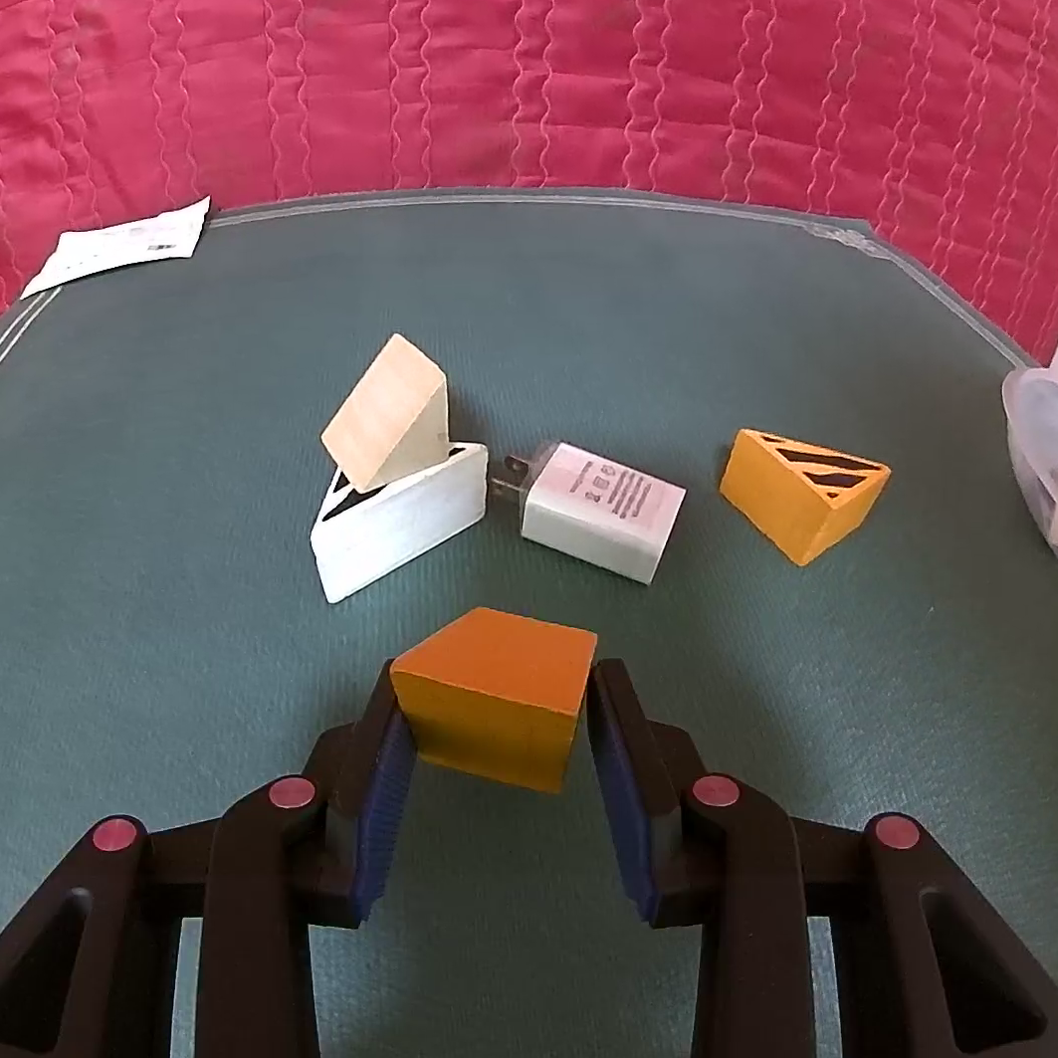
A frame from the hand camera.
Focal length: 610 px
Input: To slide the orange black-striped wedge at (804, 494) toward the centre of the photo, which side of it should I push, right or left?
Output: right
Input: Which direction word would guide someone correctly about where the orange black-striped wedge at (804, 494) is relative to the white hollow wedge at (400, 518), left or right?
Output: right
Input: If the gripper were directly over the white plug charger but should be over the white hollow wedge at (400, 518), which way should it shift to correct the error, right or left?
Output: left
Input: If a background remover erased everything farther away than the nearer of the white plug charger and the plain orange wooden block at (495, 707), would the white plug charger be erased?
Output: yes
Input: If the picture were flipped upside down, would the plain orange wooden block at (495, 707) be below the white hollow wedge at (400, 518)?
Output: no
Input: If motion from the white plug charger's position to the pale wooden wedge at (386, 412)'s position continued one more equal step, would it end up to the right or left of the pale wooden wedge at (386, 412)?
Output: left
